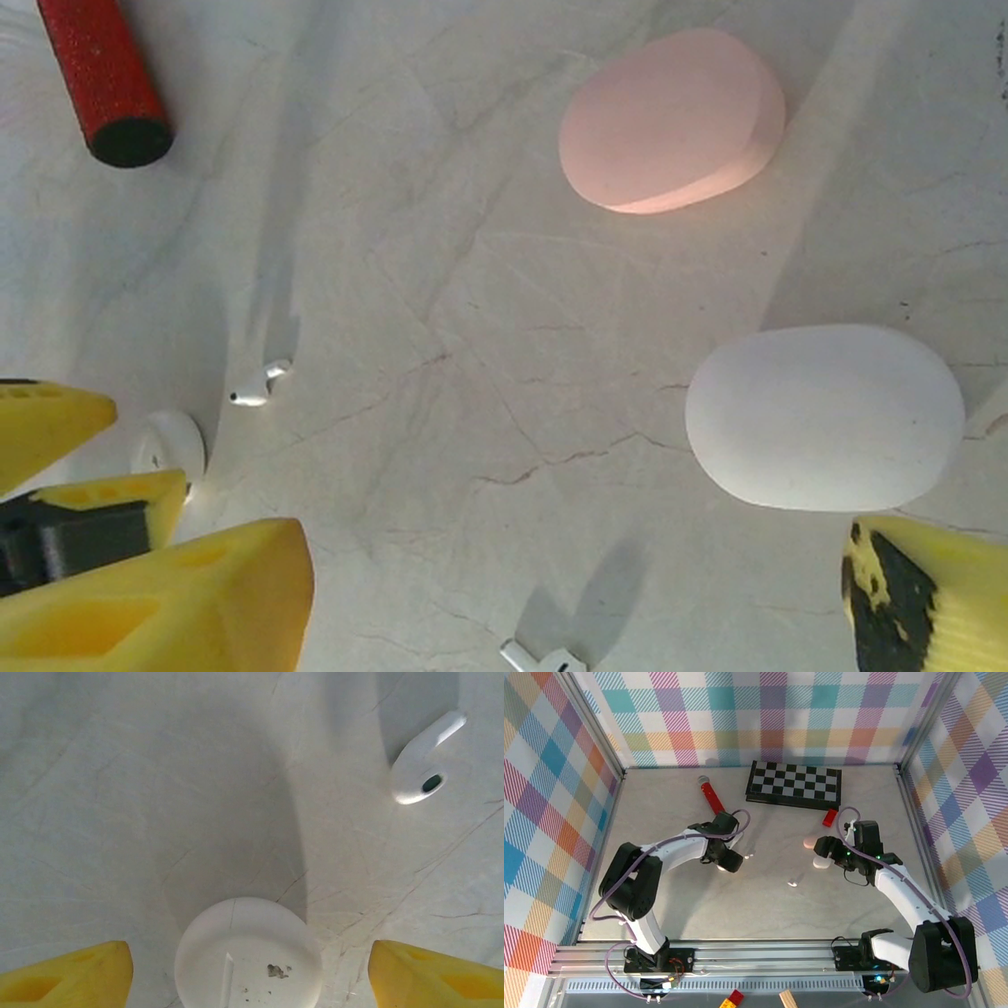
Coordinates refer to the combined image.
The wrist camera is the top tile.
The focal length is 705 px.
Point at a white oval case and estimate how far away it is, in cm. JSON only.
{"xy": [827, 415], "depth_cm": 15.0}
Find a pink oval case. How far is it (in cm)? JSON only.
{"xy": [674, 122], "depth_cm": 17.5}
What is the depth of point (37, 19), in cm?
52.6
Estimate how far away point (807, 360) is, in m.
0.154
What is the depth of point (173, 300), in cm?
38.0
